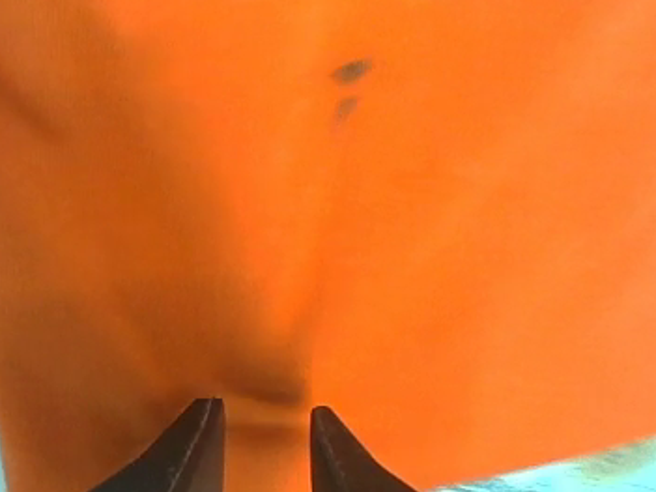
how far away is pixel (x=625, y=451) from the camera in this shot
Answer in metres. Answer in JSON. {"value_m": 0.240}
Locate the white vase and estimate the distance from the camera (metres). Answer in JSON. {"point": null, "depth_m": null}
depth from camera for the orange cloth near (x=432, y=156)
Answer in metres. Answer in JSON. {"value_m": 0.136}
